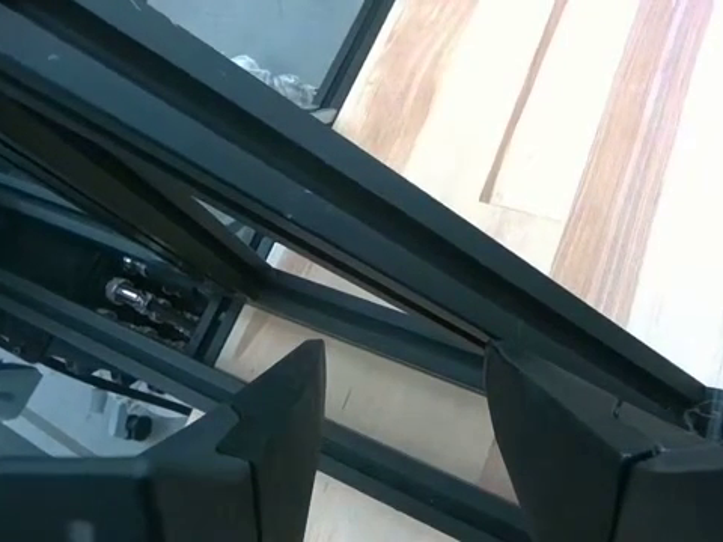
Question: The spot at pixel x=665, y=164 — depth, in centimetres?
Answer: 23.7 centimetres

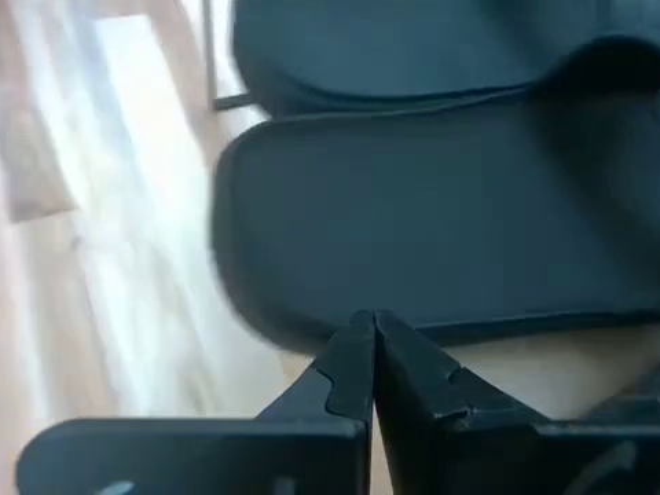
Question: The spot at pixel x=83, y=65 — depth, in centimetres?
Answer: 36.9 centimetres

